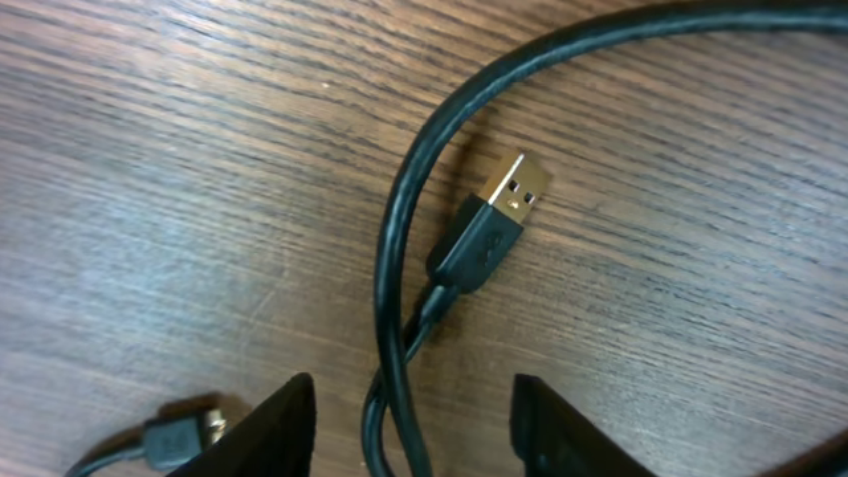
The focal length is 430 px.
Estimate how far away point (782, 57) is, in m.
0.084
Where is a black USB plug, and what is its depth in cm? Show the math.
Location: (472, 247)
Opposite edges: (443, 285), (533, 161)
Size in pixels = √((533 - 443)² + (285 - 161)²) = 153 px
Real size ≈ 3.4 cm
Depth = focal length · real size / size in pixels = 430 · 3.4 / 153 = 9.6 cm
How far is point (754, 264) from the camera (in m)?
0.101
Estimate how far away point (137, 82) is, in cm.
9.3
